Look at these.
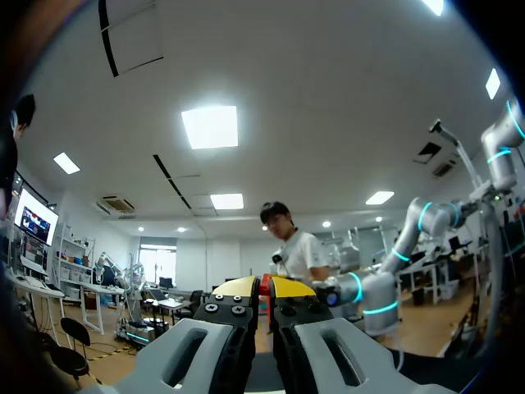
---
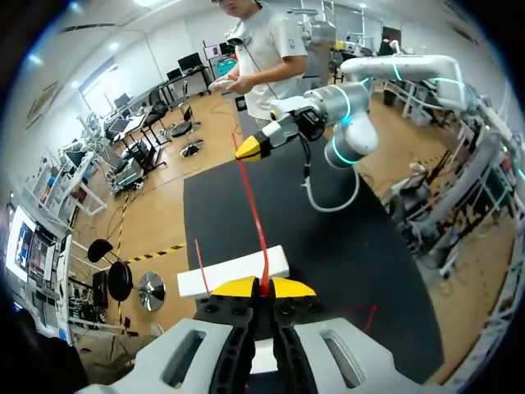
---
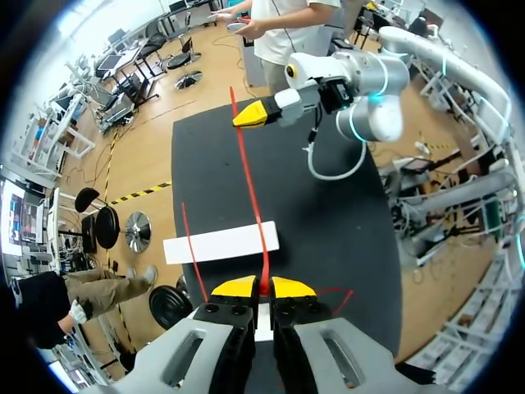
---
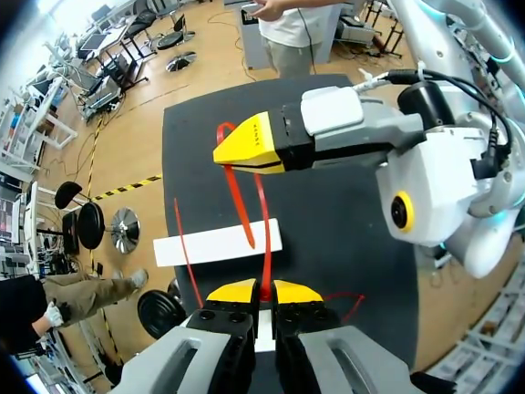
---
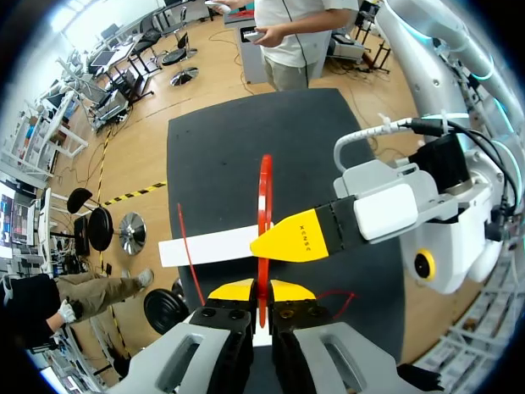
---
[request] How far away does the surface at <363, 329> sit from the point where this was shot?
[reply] 0.38 m.
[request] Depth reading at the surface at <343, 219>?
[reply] 0.08 m.
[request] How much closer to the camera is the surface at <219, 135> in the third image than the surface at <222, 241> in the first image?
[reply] 4.27 m.
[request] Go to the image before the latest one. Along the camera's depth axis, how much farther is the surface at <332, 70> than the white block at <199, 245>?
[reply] 1.16 m.
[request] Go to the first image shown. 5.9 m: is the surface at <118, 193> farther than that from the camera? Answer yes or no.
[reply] No.
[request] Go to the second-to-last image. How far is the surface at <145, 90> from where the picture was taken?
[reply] 1.63 m.
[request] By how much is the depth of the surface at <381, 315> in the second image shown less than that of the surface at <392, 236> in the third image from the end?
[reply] 0.13 m.
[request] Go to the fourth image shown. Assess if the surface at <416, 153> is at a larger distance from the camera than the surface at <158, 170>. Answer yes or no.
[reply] No.
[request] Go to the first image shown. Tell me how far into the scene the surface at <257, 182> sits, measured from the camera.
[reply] 2.88 m.
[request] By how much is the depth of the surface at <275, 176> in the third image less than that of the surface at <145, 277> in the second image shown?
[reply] 0.74 m.
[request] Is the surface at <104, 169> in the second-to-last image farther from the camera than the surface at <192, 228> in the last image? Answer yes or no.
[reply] Yes.
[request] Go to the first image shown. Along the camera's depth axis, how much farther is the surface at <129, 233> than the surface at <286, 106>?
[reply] 2.86 m.
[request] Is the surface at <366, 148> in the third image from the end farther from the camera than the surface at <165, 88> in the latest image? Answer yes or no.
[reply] No.
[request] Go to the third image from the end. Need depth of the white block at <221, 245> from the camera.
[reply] 0.37 m.
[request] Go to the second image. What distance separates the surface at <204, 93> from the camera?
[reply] 3.67 m.
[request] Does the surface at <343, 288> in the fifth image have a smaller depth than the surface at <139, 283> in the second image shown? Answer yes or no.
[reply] Yes.
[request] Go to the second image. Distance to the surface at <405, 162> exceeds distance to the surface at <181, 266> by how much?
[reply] 0.28 m.
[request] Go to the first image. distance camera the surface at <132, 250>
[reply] 4.45 m.
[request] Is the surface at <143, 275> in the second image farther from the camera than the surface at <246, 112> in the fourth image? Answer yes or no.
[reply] Yes.
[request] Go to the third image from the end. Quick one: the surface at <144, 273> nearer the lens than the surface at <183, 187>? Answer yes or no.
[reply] No.
